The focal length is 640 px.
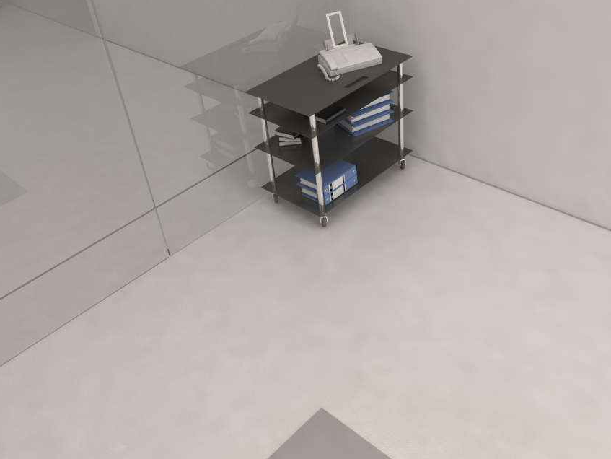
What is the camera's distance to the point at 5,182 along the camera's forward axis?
3163mm

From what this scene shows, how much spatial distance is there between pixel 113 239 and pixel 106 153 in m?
0.54

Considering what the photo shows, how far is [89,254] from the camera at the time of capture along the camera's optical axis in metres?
3.69

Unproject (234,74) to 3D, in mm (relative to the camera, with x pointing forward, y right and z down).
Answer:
(3956, -442, -958)

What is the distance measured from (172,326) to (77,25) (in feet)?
5.48

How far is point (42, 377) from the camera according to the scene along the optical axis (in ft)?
11.3

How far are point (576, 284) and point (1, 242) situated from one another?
309 centimetres

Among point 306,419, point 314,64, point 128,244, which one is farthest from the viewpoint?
point 314,64

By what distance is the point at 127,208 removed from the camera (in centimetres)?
376

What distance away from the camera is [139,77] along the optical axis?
3.48m

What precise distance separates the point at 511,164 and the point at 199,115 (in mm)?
2047

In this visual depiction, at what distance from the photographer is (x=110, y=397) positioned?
10.8ft

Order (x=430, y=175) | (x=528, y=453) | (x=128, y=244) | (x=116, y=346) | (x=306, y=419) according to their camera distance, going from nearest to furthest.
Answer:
(x=528, y=453), (x=306, y=419), (x=116, y=346), (x=128, y=244), (x=430, y=175)

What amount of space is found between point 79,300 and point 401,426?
1.99 meters

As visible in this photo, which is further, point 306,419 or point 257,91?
point 257,91

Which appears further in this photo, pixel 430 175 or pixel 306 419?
pixel 430 175

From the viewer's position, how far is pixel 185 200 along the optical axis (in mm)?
4063

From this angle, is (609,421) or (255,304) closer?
(609,421)

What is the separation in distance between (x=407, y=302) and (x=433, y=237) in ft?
1.96

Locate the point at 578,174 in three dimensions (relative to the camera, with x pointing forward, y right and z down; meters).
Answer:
(3.88, 1.67, -0.34)

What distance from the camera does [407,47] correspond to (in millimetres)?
4316

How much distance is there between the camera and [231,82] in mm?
3965

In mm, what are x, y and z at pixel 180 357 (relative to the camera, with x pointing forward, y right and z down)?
(3463, -672, 689)
